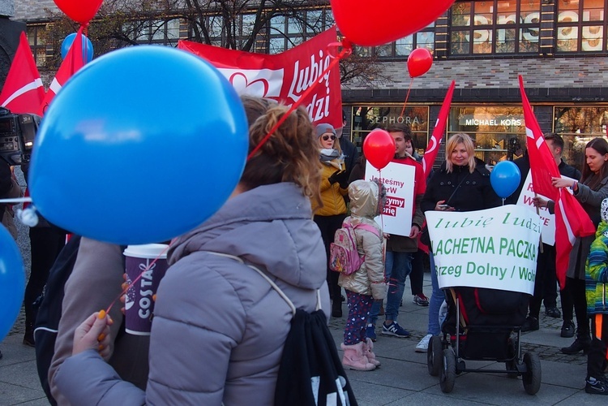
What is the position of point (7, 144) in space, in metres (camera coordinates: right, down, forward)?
(-2.64, -0.52, 6.60)

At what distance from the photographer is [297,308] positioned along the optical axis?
6.31ft

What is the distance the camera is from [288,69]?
7000 mm

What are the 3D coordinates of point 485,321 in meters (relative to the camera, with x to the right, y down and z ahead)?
(1.28, 0.83, 5.20)

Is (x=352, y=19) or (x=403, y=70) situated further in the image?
(x=403, y=70)

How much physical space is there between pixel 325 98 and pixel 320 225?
1369 mm

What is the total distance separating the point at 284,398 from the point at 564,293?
617 cm

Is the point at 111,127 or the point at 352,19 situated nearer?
the point at 111,127

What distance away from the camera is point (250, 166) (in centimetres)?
196

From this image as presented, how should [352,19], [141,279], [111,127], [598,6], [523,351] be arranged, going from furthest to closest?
1. [598,6]
2. [523,351]
3. [352,19]
4. [141,279]
5. [111,127]

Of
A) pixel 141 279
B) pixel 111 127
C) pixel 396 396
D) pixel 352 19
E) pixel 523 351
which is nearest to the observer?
pixel 111 127

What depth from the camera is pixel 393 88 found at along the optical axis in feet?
87.8

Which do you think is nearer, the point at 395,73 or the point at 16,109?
the point at 16,109

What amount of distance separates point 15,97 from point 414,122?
67.0ft

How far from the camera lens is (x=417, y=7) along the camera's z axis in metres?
2.40

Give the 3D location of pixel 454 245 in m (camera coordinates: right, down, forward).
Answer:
(1.10, 0.31, 5.39)

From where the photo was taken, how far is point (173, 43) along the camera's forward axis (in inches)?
1016

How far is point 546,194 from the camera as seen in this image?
659 cm

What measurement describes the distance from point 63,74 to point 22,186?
158 inches

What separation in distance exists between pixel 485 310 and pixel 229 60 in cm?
325

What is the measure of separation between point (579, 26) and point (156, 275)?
25.6m

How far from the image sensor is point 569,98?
24.5 m

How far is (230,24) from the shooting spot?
20.7 meters
